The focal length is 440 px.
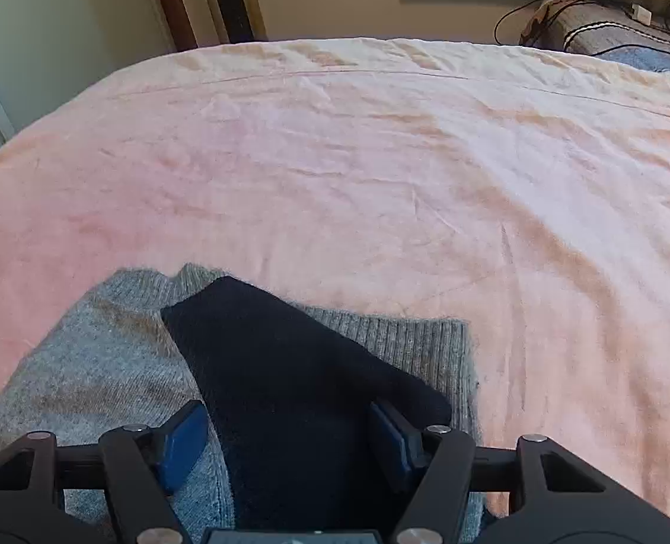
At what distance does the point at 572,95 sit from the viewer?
34.0 cm

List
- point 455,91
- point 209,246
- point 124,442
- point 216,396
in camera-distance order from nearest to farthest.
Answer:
point 124,442, point 216,396, point 209,246, point 455,91

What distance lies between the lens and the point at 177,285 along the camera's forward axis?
18.4 cm

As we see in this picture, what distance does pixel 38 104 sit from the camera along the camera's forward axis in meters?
0.82

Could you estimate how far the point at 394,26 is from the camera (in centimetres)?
112.0

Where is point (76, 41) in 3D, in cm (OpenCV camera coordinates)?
(-65.9, -63.2, 90.4)

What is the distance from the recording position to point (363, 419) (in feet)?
0.45

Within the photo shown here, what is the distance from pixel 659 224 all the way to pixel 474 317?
14.1 cm

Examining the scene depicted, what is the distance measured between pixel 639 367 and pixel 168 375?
189 mm

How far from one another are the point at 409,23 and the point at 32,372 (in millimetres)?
1261

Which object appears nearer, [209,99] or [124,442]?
[124,442]

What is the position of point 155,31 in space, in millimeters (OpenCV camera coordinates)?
(-560, -804, 1201)

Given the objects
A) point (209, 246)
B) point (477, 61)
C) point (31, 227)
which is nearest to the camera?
point (209, 246)

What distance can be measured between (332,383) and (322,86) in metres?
0.34

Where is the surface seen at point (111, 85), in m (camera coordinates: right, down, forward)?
(-0.344, -0.304, 0.589)

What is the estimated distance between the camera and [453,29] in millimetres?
1081

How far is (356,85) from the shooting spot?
393 millimetres

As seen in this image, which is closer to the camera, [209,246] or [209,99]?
[209,246]

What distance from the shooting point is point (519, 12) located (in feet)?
3.19

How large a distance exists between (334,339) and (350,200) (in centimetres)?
13.2

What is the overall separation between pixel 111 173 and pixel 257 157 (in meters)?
0.14

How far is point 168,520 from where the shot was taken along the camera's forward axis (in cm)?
5.6

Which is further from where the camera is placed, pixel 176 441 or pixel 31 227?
pixel 31 227
